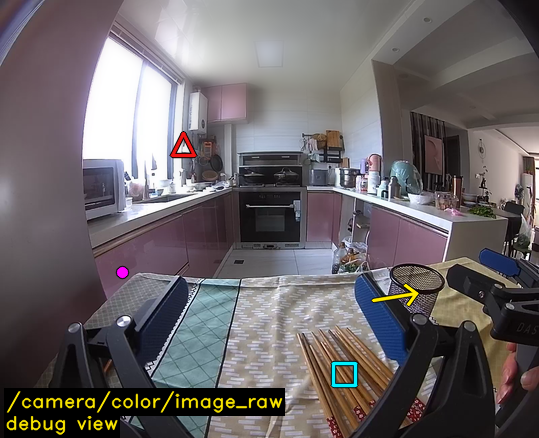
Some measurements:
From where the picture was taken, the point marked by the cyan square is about 18.4 centimeters away.
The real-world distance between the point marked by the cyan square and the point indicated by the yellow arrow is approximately 13.3 centimeters.
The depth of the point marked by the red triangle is 221.8 centimeters.
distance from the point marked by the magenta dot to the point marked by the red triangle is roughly 203.2 centimeters
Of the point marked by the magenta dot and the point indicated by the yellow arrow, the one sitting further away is the point marked by the magenta dot.
